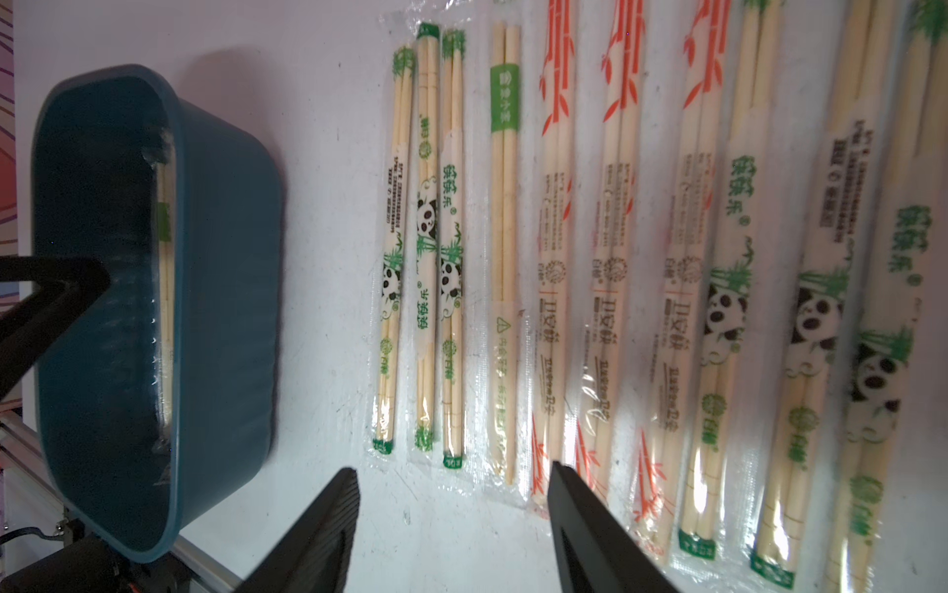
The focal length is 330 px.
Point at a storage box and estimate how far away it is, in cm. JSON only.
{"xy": [225, 258], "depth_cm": 17.3}
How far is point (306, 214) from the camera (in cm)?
20.5
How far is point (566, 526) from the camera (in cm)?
8.2
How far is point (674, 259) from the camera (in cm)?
12.8
